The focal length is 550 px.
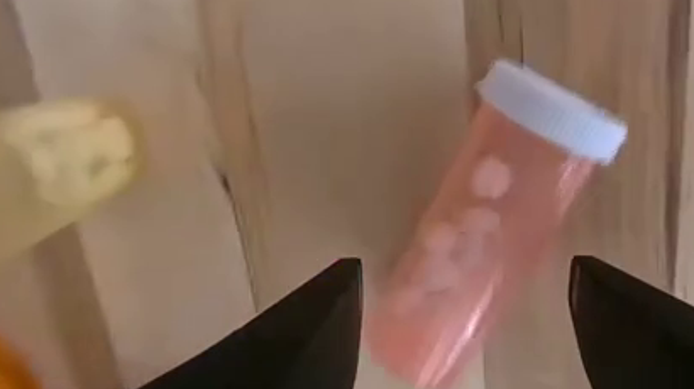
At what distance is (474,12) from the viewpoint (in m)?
0.106

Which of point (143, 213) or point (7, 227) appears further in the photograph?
point (143, 213)

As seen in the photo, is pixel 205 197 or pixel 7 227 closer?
pixel 7 227

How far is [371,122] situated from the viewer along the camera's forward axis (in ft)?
0.381

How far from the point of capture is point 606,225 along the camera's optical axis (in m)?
0.116

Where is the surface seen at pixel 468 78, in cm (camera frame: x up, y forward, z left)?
(2.4, 11.0, -2.5)

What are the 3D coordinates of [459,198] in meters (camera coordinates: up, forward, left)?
(-0.001, 0.110, -0.023)

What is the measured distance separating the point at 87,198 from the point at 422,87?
0.071 metres

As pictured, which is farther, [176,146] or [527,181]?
[176,146]

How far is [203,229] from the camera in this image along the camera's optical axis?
5.10 inches

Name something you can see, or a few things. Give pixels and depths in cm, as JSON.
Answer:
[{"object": "white cap", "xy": [552, 112], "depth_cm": 9.7}]

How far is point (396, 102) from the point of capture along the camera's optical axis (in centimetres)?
11.4

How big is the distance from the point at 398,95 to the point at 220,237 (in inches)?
2.04

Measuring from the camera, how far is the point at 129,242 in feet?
0.437

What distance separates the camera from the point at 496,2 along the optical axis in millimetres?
105

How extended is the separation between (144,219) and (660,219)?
0.115 meters

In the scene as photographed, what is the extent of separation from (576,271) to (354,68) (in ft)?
0.195

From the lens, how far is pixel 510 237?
10.7 centimetres
